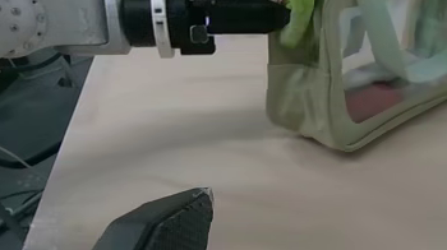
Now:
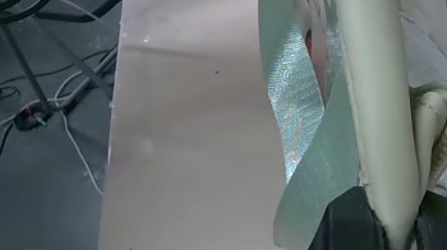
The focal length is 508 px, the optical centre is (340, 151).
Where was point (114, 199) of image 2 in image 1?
out of view
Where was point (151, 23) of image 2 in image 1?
[65, 230]
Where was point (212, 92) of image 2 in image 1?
out of view
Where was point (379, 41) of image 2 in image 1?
moved
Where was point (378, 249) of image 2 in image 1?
on the gripper
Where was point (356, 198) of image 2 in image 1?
on the gripper
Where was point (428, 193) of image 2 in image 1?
on the gripper
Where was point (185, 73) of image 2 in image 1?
out of view
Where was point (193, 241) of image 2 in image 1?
out of view
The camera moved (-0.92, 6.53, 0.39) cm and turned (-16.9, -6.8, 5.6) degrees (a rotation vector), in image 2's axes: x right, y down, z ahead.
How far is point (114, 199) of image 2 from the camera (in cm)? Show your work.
Same point in image 1: out of view, so can't triangulate
Estimated depth ≈ 29.4 cm
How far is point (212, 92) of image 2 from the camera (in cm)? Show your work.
Same point in image 1: out of view, so can't triangulate
Estimated depth ≈ 34.2 cm
